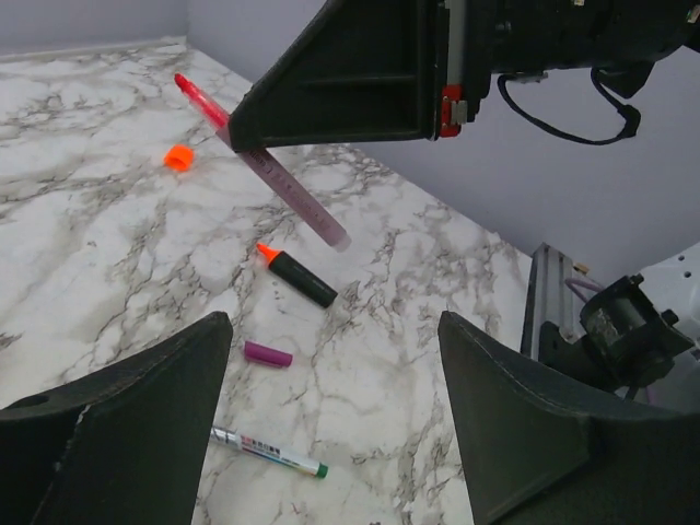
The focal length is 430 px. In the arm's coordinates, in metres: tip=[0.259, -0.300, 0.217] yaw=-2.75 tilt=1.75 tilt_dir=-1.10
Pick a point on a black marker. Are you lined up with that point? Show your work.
Black marker: pixel (282, 265)
Where the gripper would land if lowered straight down: below the picture
Offset right in the picture ≈ 0.002 m
Offset up in the picture ≈ 0.236 m
Picture right, in the arm's axes = (cos(yaw), sin(yaw)) = (cos(-2.75), sin(-2.75)) = (-0.924, -0.382)
Picture up, in the arm's axes = (-sin(yaw), cos(yaw)) = (0.382, -0.924)
Move = offset right * picture right + offset up * picture up = 0.002 * (-0.924, -0.382) + 0.236 * (0.382, -0.924) = (0.088, -0.219) m
New position = tip + move = (0.259, -0.300) + (0.088, -0.219) = (0.347, -0.519) m
Distance to move = sqrt(0.088^2 + (-0.219)^2) = 0.236 m
Lined up (within 0.02 m)? 0.236 >= 0.02, so no
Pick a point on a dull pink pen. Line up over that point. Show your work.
Dull pink pen: pixel (273, 174)
Where the gripper would land if lowered straight down: below the picture
Offset right in the picture ≈ -0.034 m
Offset up in the picture ≈ 0.074 m
Picture right, in the arm's axes = (cos(yaw), sin(yaw)) = (cos(-2.75), sin(-2.75)) = (-0.924, -0.382)
Picture up, in the arm's axes = (-sin(yaw), cos(yaw)) = (0.382, -0.924)
Move = offset right * picture right + offset up * picture up = -0.034 * (-0.924, -0.382) + 0.074 * (0.382, -0.924) = (0.060, -0.055) m
New position = tip + move = (0.259, -0.300) + (0.060, -0.055) = (0.319, -0.355) m
Distance to move = sqrt(0.060^2 + (-0.055)^2) = 0.081 m
Already lined up (within 0.02 m)? 0.081 >= 0.02, so no
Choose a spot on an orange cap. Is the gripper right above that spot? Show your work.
Orange cap: pixel (178, 159)
Where the gripper would land if lowered straight down: below the picture
Offset right in the picture ≈ -0.142 m
Offset up in the picture ≈ 0.358 m
Picture right, in the arm's axes = (cos(yaw), sin(yaw)) = (cos(-2.75), sin(-2.75)) = (-0.924, -0.382)
Picture up, in the arm's axes = (-sin(yaw), cos(yaw)) = (0.382, -0.924)
Move = offset right * picture right + offset up * picture up = -0.142 * (-0.924, -0.382) + 0.358 * (0.382, -0.924) = (0.268, -0.277) m
New position = tip + move = (0.259, -0.300) + (0.268, -0.277) = (0.527, -0.577) m
Distance to move = sqrt(0.268^2 + (-0.277)^2) = 0.385 m
Lined up (within 0.02 m)? 0.385 >= 0.02, so no
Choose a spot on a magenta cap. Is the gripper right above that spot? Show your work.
Magenta cap: pixel (256, 352)
Where the gripper would land if lowered straight down: below the picture
Offset right in the picture ≈ -0.003 m
Offset up in the picture ≈ 0.129 m
Picture right, in the arm's axes = (cos(yaw), sin(yaw)) = (cos(-2.75), sin(-2.75)) = (-0.924, -0.382)
Picture up, in the arm's axes = (-sin(yaw), cos(yaw)) = (0.382, -0.924)
Move = offset right * picture right + offset up * picture up = -0.003 * (-0.924, -0.382) + 0.129 * (0.382, -0.924) = (0.052, -0.118) m
New position = tip + move = (0.259, -0.300) + (0.052, -0.118) = (0.311, -0.418) m
Distance to move = sqrt(0.052^2 + (-0.118)^2) = 0.129 m
Lined up (within 0.02 m)? 0.129 >= 0.02, so no
